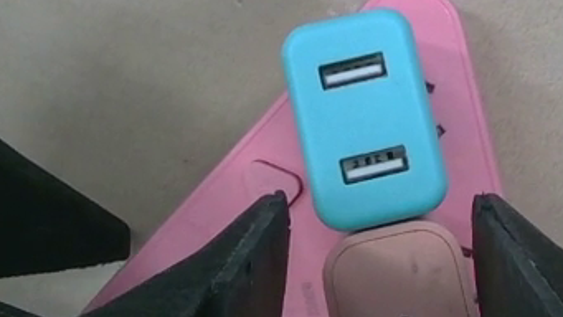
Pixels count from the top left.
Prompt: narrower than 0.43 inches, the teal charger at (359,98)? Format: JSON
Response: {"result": false}

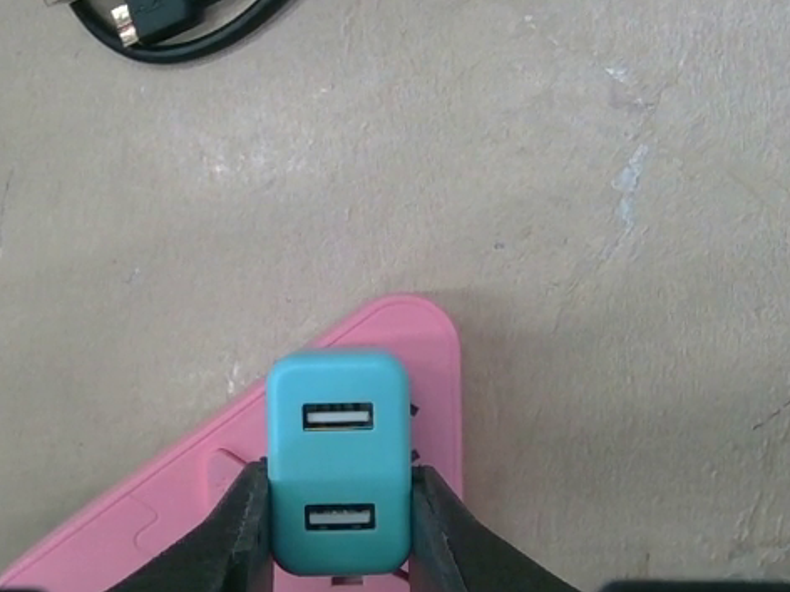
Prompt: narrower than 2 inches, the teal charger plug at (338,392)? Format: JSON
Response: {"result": true}

